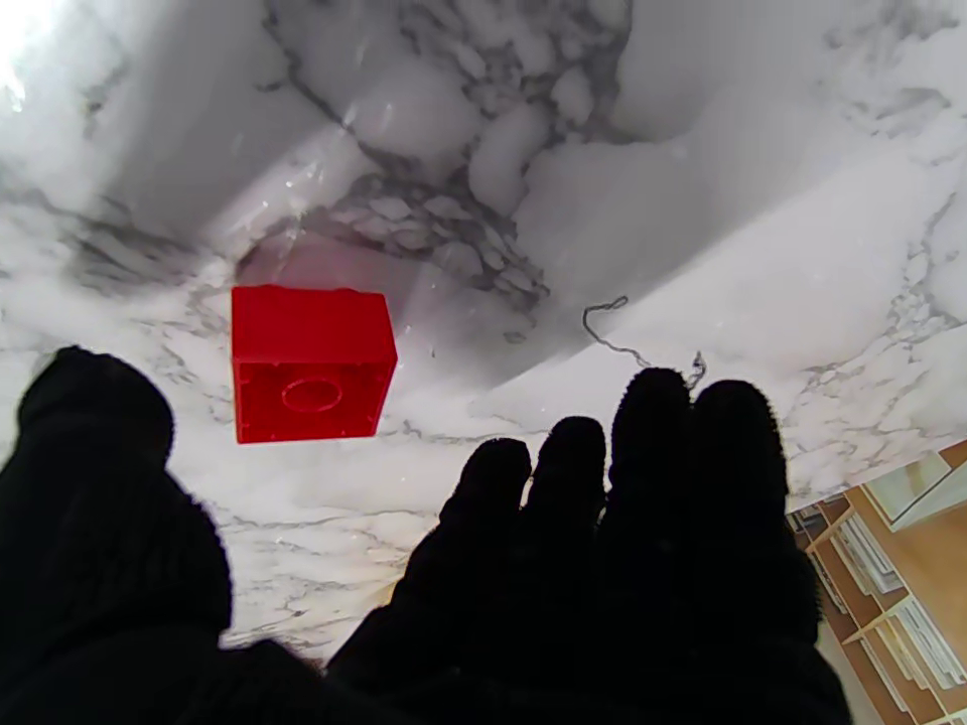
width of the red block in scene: 31mm
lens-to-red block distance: 109mm
